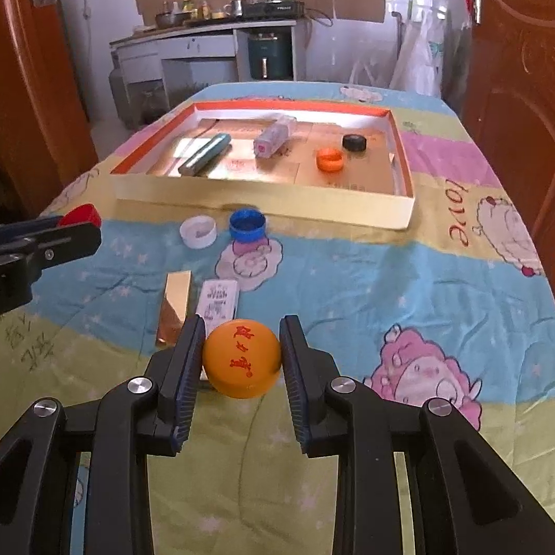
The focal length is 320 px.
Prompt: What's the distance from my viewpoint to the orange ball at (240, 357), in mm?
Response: 107 millimetres

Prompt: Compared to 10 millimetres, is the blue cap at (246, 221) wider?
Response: yep

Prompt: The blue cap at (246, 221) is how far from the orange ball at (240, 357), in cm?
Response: 17.4 centimetres

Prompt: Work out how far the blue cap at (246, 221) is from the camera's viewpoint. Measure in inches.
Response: 10.7 inches

